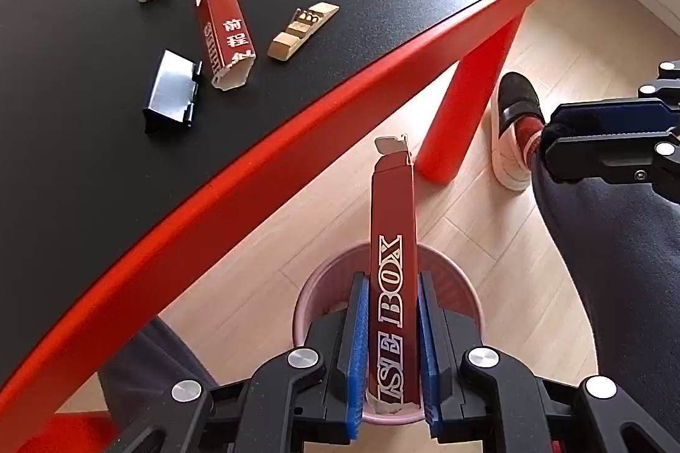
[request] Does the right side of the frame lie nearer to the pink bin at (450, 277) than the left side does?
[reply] Yes
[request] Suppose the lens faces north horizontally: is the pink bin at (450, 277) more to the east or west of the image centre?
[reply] East
